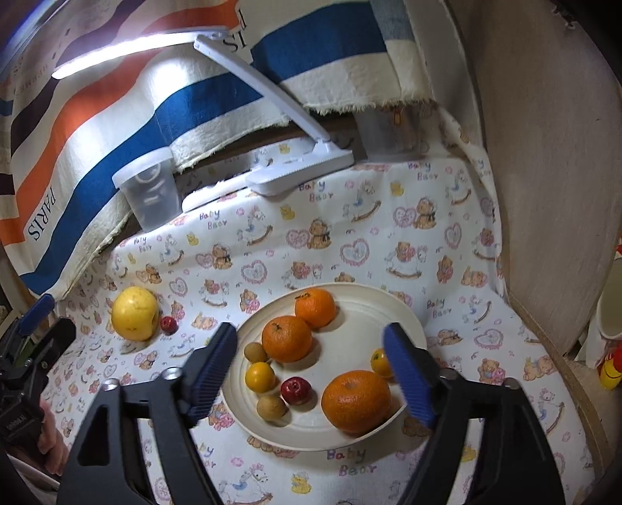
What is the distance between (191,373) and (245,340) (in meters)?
0.190

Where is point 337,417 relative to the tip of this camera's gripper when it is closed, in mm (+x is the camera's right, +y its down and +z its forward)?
(16, 68, 6)

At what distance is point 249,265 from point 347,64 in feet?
0.862

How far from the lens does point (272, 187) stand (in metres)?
0.247

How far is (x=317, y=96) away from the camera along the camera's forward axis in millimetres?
208

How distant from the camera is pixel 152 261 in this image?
0.305m

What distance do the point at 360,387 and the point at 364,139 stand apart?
28.1 centimetres

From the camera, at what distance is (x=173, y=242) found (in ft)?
0.954

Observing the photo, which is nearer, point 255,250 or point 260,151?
point 255,250

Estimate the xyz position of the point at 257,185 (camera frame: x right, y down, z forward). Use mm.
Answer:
(-58, -85, 248)

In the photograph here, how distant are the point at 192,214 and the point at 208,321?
0.155m

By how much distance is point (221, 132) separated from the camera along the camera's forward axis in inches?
11.16

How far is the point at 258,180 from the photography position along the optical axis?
0.819ft

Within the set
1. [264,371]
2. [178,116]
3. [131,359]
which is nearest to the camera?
[264,371]

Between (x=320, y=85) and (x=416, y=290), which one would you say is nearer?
(x=320, y=85)

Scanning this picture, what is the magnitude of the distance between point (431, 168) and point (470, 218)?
0.085 m

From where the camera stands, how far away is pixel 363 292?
0.870 ft

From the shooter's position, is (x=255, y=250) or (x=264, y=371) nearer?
(x=264, y=371)

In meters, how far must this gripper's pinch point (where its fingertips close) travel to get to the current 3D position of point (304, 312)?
0.118

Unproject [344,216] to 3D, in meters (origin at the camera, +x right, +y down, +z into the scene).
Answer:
(0.039, -0.054, 0.273)

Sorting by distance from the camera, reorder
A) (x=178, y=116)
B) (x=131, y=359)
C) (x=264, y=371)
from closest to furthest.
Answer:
(x=264, y=371) → (x=178, y=116) → (x=131, y=359)

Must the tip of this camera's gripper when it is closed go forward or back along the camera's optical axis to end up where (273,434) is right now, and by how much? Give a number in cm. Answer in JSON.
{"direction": "forward", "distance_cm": 2.2}

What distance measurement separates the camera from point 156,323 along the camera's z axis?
1.034ft

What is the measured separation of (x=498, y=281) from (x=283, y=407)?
0.939ft

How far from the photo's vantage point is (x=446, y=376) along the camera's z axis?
6.6 cm

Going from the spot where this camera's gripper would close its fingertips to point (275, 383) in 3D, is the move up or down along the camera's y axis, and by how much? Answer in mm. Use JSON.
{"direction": "down", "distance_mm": 74}

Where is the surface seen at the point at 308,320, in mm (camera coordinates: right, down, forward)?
(-3, 61, 244)
